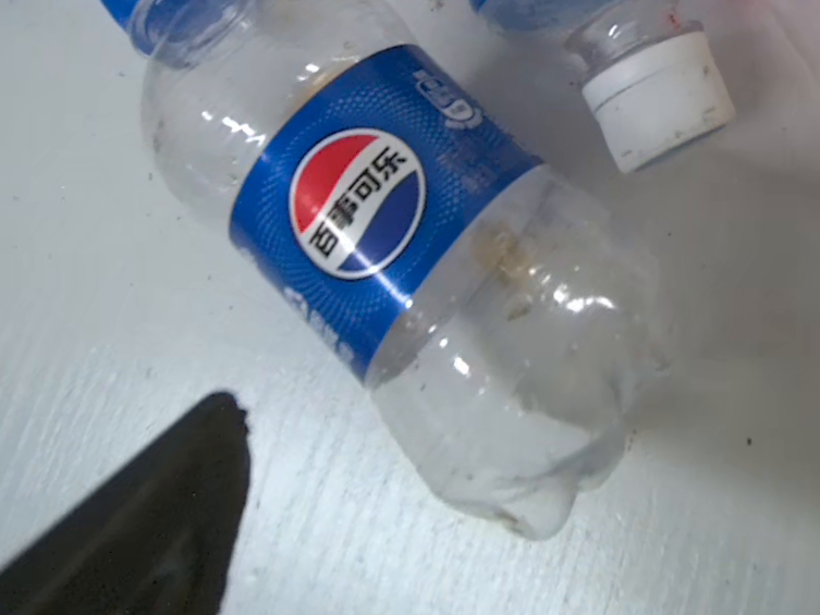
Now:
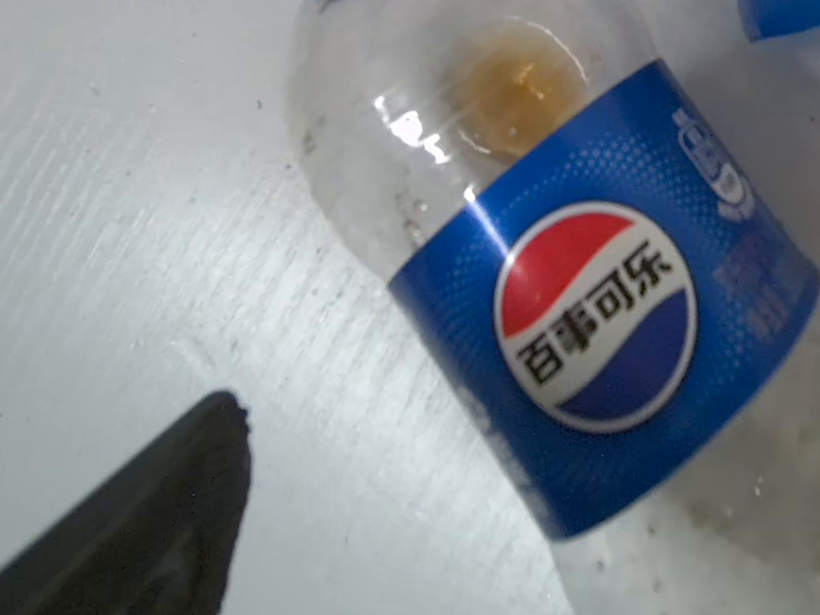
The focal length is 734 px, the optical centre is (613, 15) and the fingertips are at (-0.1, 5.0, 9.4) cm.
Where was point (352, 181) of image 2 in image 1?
[187, 160]
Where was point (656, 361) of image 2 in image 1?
[399, 219]
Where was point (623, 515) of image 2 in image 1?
[392, 328]
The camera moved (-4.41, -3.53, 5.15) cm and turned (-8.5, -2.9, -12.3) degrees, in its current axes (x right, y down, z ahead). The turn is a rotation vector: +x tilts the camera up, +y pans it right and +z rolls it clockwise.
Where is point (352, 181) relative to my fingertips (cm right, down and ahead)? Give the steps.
In image 1: (187, 160)
Lens distortion: small
Corrected for the turn = (187, 160) rotated by (8.5, 2.9, 12.3) degrees = (230, -39)
Disparity in y = -39 - 181 = -220 px
Pixels from centre = -39 - 15 = -54 px
Depth = (focal length × move down - pixels from centre × move ahead) / disparity = (734 × (-3.53) - (-54) × 5.15) / (-220) = (-2591.02 - (-278.1)) / (-220) = -2312.92 / (-220) = 10.5 cm
Right of the camera ≈ -3.8 cm
Down from the camera ≈ 2.2 cm
Offset = (right, down, depth) - fingertips = (-3.8, 2.2, 10.5) - (-0.1, 5.0, 9.4) = (-3.7, -2.8, 1.1) cm
Is that point where the fingertips would close? no
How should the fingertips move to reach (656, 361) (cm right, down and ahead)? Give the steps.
In image 1: (399, 219)
Lens distortion: small
Corrected for the turn = (399, 219) rotated by (8.5, 2.9, 12.3) degrees = (418, 60)
Disparity in y = 60 - 361 = -301 px
Pixels from centre = 60 - 15 = 45 px
Depth = (focal length × move down - pixels from centre × move ahead) / disparity = (734 × (-3.53) - 45 × 5.15) / (-301) = (-2591.02 - 231.75) / (-301) = -2822.77 / (-301) = 9.4 cm
Right of the camera ≈ 0.5 cm
Down from the camera ≈ 4.1 cm
Offset = (right, down, depth) - fingertips = (0.5, 4.1, 9.4) - (-0.1, 5.0, 9.4) = (0.6, -0.9, 0.0) cm
Is that point where the fingertips would close? yes
